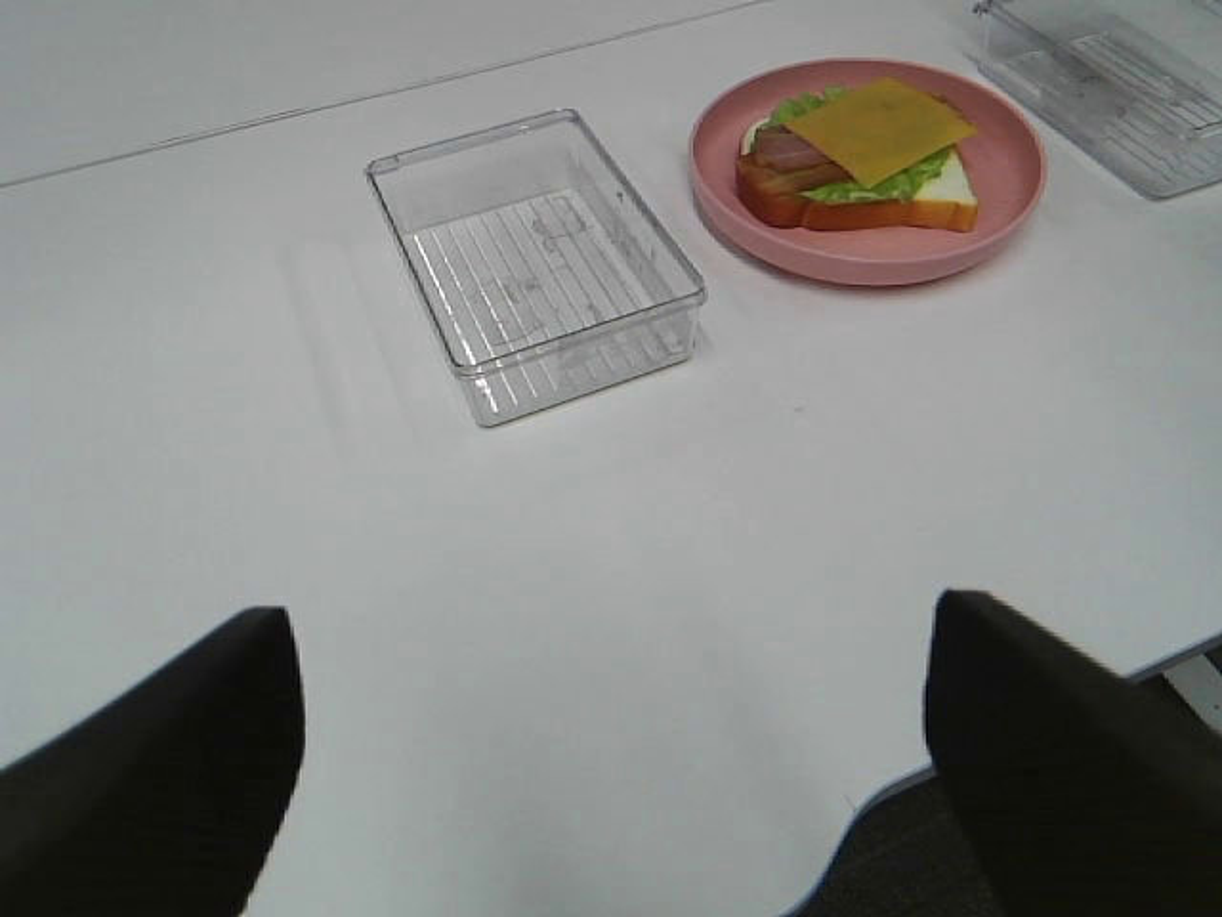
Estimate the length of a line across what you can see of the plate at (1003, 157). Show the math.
Physical span ≈ 20.4 cm
Opposite edges: (692, 172), (1045, 172)
Span in the image = 1045 - 692 = 353 px
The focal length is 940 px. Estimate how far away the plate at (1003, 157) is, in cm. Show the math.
Depth = focal length · physical span / span in the image = 940 · 20.4 / 353 = 54.3 cm
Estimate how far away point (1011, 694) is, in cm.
9.9
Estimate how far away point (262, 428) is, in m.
0.482
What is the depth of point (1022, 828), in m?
0.098
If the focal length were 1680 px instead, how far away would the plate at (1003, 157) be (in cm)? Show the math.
Depth = focal length · physical span / span in the image = 1680 · 20.4 / 353 = 97.1 cm
